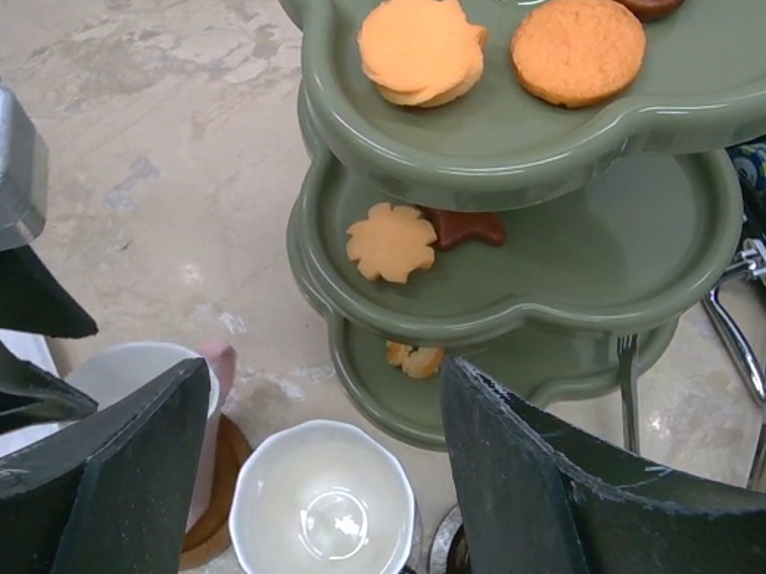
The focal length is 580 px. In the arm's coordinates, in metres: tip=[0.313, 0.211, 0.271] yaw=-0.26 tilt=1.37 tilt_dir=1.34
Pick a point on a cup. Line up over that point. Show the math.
Cup: pixel (323, 499)
Spot straight below the gripper: (359, 482)
Error right in the picture ≈ -0.019 m
Error up in the picture ≈ -0.007 m
Picture right, in the arm's axes = (cos(yaw), sin(yaw)) = (cos(-0.26), sin(-0.26)) = (0.966, -0.257)
Picture up, in the arm's axes = (-sin(yaw), cos(yaw)) = (0.257, 0.966)
Move = error right · picture right + error up · picture up = -0.019 · (0.966, -0.257) + (-0.007) · (0.257, 0.966) = (-0.020, -0.002) m
Goal = tip + move = (0.313, 0.211) + (-0.020, -0.002) = (0.293, 0.209) m
Distance to move = √((-0.020)² + (-0.002)²) = 0.02010 m
Already lined up (within 0.02 m)? 0.02010 ≥ 0.02, so no
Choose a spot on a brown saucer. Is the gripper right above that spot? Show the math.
Brown saucer: pixel (208, 536)
Spot straight below the gripper: (359, 482)
Error right in the picture ≈ -0.101 m
Error up in the picture ≈ -0.014 m
Picture right, in the arm's axes = (cos(yaw), sin(yaw)) = (cos(-0.26), sin(-0.26)) = (0.966, -0.257)
Picture up, in the arm's axes = (-sin(yaw), cos(yaw)) = (0.257, 0.966)
Move = error right · picture right + error up · picture up = -0.101 · (0.966, -0.257) + (-0.014) · (0.257, 0.966) = (-0.101, 0.012) m
Goal = tip + move = (0.313, 0.211) + (-0.101, 0.012) = (0.212, 0.223) m
Distance to move = √((-0.101)² + 0.012²) = 0.102 m
Lined up (within 0.02 m)? 0.102 ≥ 0.02, so no
